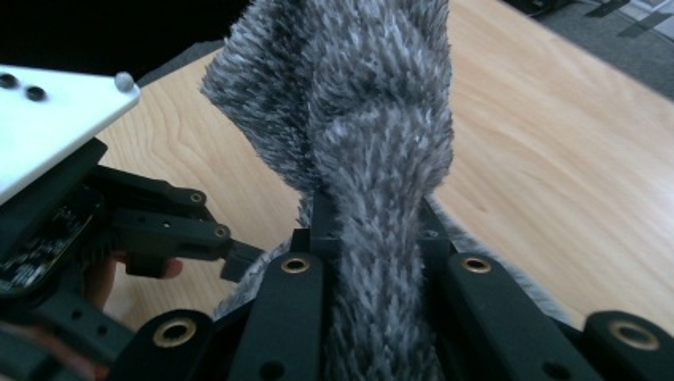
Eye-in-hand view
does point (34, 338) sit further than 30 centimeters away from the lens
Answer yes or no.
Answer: no
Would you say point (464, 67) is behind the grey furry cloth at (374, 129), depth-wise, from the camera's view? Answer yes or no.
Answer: yes
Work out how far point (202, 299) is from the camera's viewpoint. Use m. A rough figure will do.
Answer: 0.24
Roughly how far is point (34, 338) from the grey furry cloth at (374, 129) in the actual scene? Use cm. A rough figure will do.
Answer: 13
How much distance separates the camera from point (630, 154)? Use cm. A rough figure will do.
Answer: 26
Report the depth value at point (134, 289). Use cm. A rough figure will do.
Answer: 25
